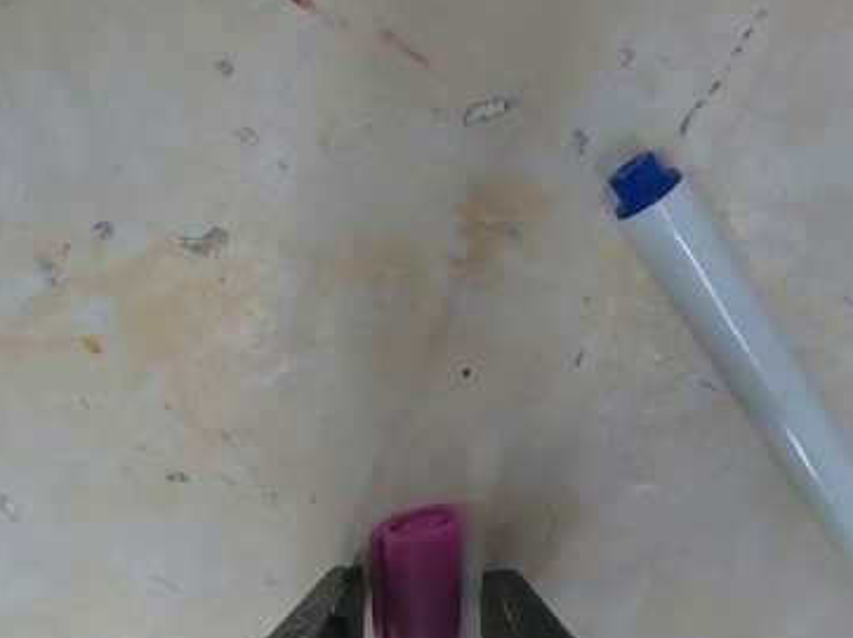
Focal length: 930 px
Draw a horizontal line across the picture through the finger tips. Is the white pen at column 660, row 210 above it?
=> yes
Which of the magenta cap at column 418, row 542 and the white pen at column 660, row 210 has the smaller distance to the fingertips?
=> magenta cap
